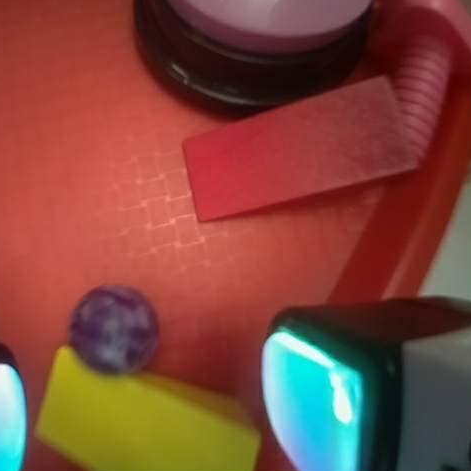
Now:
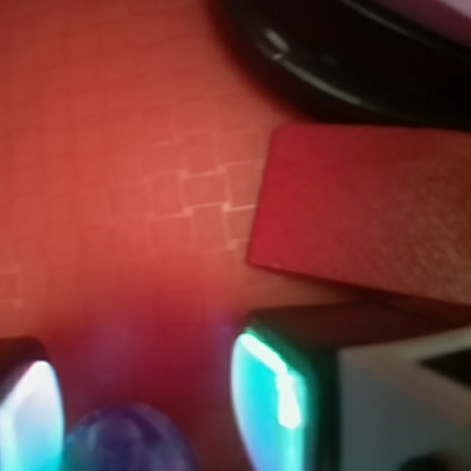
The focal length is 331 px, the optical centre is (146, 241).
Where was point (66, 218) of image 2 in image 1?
[65, 193]
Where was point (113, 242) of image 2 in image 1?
[98, 206]
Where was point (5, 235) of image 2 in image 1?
[22, 209]
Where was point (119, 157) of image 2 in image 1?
[98, 151]
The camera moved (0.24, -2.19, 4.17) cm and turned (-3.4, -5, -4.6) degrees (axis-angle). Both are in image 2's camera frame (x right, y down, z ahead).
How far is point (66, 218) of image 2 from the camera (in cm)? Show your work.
Same point in image 1: (65, 193)
Lens distortion: small
With the camera's turn undone = (65, 193) rotated by (3.4, 5, 4.6) degrees = (99, 169)
Parallax in y = 169 - 218 = -49 px
Pixels from centre = 169 - 241 = -72 px
Depth = (focal length * move down - pixels from centre * move ahead) / parallax = (331 * (-2.19) - (-72) * 4.17) / (-49) = (-724.89 - (-300.24)) / (-49) = -424.65 / (-49) = 8.7 cm
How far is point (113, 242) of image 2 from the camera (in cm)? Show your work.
Same point in image 1: (98, 206)
Lens distortion: small
With the camera's turn undone = (98, 206) rotated by (3.4, 5, 4.6) degrees = (131, 184)
Parallax in y = 184 - 242 = -58 px
Pixels from centre = 184 - 241 = -57 px
Depth = (focal length * move down - pixels from centre * move ahead) / parallax = (331 * (-2.19) - (-57) * 4.17) / (-58) = (-724.89 - (-237.69)) / (-58) = -487.2 / (-58) = 8.4 cm
